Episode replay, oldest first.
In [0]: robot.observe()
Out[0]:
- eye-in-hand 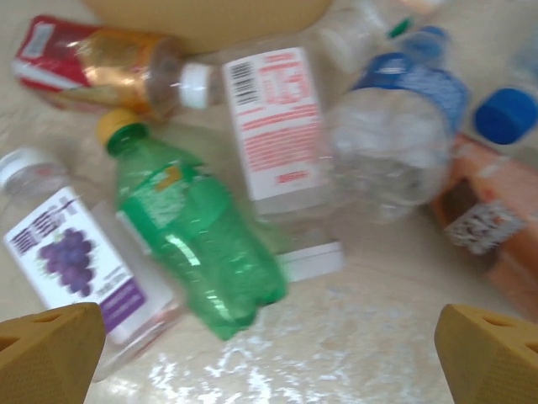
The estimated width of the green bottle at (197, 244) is 0.059 meters.
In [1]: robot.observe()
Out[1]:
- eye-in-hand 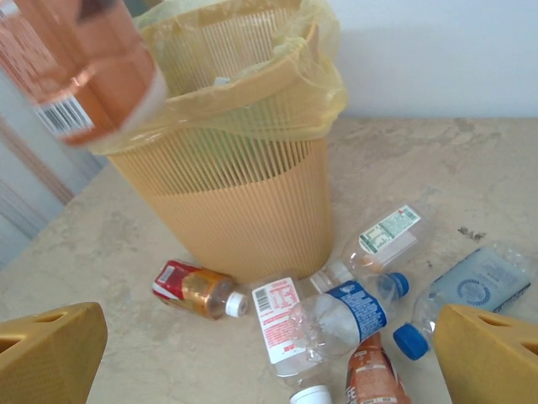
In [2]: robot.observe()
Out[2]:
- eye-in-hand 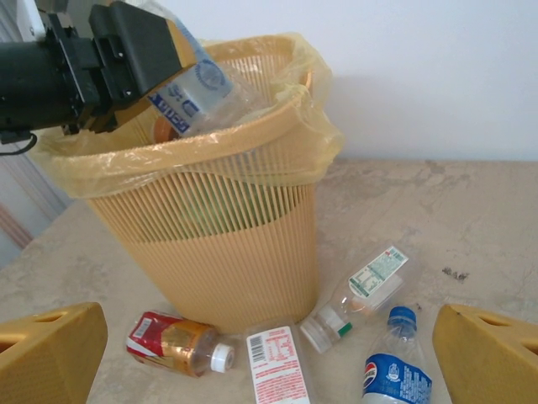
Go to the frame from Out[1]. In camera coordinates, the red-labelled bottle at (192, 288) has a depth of 0.423 meters.
